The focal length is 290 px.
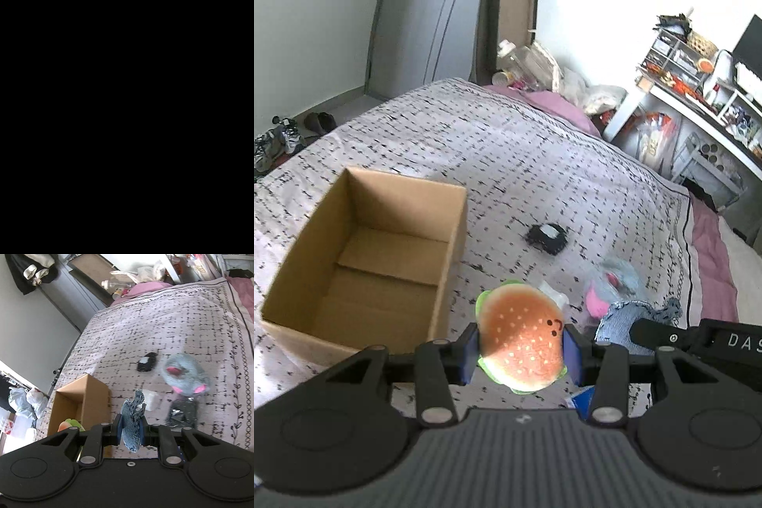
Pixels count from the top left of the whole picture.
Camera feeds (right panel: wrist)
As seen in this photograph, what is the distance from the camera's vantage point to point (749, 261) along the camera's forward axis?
623 millimetres

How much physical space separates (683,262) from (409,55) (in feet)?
5.09

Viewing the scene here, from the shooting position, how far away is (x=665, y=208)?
60.0 cm

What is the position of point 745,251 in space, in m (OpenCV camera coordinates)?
(0.706, -0.013, 0.651)

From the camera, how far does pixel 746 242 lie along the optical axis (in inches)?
41.32

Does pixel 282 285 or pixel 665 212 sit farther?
pixel 665 212

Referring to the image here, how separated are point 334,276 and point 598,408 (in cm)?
32.8

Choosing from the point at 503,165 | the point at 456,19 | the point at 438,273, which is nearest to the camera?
the point at 438,273

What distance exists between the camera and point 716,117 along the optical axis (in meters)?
0.68

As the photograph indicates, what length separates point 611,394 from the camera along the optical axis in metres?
0.07

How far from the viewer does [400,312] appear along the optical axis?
295 millimetres

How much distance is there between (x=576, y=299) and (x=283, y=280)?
33.3cm

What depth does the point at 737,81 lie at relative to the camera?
591 mm

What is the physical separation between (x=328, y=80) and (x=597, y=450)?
174.8 cm

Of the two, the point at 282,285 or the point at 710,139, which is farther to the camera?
the point at 710,139

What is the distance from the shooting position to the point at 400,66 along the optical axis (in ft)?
4.15

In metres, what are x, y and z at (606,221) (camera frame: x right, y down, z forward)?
(0.172, -0.058, 0.487)
